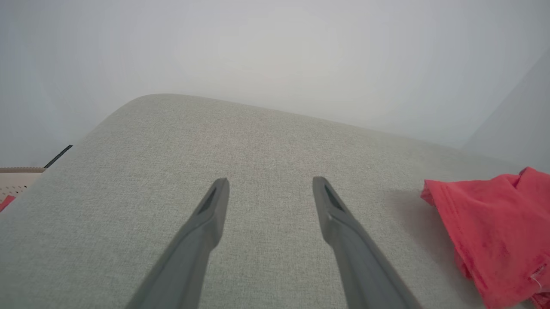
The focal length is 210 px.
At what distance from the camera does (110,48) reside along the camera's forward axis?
49.3 cm

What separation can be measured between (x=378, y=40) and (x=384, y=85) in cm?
13.2

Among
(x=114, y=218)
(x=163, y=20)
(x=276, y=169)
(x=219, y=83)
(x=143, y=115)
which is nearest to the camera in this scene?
(x=114, y=218)

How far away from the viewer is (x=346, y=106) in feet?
2.084

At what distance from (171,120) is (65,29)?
0.404 m

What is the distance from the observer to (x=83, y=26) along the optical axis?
458 mm

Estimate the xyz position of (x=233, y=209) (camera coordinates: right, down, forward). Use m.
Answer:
(-0.046, 0.070, 0.238)

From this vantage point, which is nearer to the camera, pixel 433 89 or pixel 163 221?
pixel 163 221

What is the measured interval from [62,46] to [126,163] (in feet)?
1.533

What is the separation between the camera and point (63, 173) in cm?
25.3

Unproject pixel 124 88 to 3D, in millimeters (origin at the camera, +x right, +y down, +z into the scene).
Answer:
(-408, -161, 561)

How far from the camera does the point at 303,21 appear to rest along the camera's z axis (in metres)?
0.480

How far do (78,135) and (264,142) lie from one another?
2.245 feet

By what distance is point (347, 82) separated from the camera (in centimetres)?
58.5

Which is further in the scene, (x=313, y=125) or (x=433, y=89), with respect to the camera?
(x=433, y=89)

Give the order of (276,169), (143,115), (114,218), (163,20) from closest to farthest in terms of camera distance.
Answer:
(114,218) < (276,169) < (143,115) < (163,20)

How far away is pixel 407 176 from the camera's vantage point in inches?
12.22

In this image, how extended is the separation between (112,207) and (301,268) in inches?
8.25

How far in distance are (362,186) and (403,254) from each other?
0.091 m

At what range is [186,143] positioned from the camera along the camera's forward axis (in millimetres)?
311

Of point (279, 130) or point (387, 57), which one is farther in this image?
point (387, 57)

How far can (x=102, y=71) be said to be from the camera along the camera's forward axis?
527mm

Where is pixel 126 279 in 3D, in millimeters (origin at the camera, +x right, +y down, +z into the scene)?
(-130, 116, 178)
